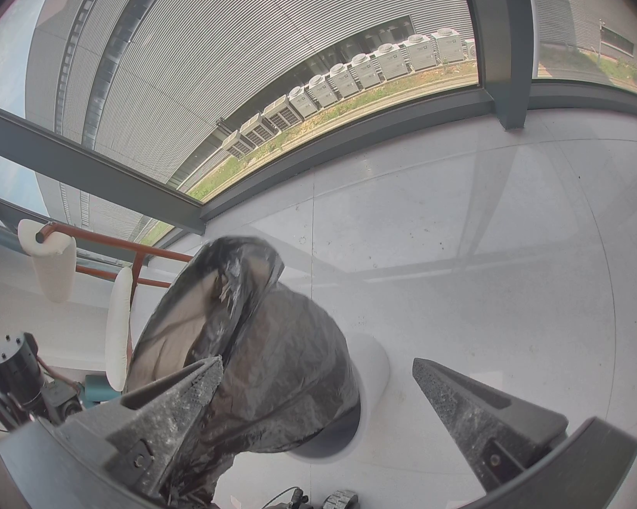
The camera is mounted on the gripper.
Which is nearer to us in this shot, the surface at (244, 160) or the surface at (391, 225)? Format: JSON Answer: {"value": "surface at (391, 225)"}
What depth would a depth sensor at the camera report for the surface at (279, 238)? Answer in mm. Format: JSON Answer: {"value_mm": 720}
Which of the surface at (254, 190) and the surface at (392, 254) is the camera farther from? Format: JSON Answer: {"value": "surface at (254, 190)"}
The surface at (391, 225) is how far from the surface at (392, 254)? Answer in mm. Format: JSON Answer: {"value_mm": 78}
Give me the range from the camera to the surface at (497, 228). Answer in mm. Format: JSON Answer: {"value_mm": 358}
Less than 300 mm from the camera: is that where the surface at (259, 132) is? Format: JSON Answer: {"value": false}
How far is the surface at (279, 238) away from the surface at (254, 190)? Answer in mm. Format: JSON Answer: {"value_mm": 314}
